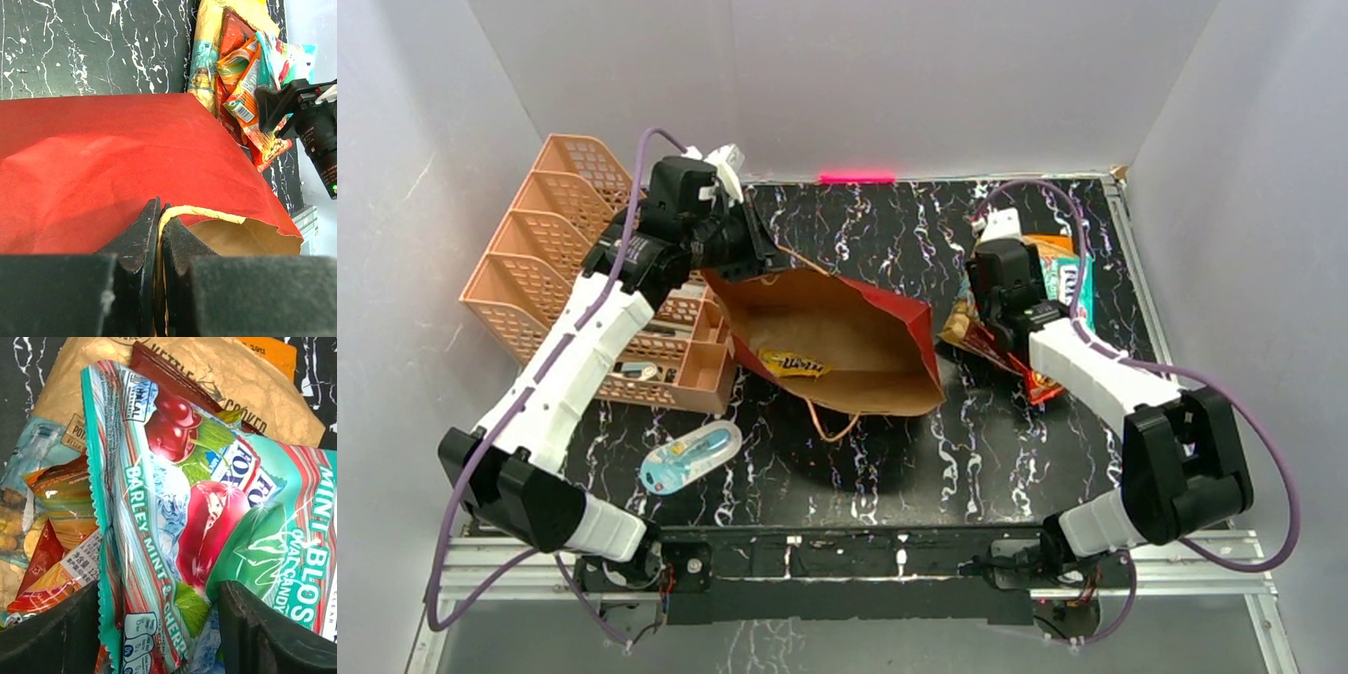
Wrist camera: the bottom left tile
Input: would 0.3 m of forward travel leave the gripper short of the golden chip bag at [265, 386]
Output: No
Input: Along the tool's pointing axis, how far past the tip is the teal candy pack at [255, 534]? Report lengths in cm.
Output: 1.1 cm forward.
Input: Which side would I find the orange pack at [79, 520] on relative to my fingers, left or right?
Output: I'm going with left.
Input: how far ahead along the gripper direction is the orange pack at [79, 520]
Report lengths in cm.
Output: About 4.7 cm, forward only.
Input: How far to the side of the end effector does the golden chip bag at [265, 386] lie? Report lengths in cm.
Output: 7.5 cm right or so.
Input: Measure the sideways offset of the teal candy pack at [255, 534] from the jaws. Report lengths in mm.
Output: Best guess: 37 mm right.
